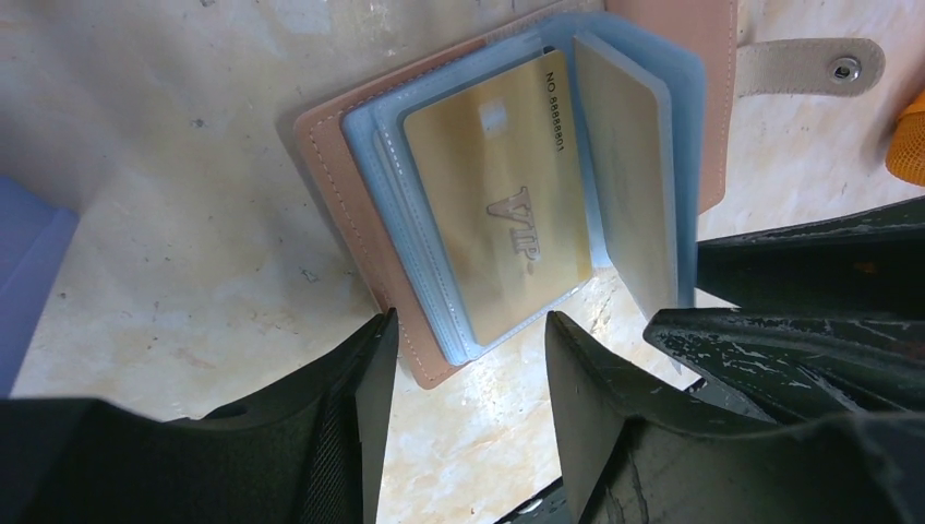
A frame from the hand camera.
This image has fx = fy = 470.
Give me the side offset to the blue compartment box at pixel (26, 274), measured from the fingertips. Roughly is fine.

7 centimeters left

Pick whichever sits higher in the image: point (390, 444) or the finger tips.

the finger tips

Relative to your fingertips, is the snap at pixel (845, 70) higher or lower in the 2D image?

higher

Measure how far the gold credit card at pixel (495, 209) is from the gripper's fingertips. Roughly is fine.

4 centimeters

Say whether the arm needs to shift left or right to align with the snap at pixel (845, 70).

right

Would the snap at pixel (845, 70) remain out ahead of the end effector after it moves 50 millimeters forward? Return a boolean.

true

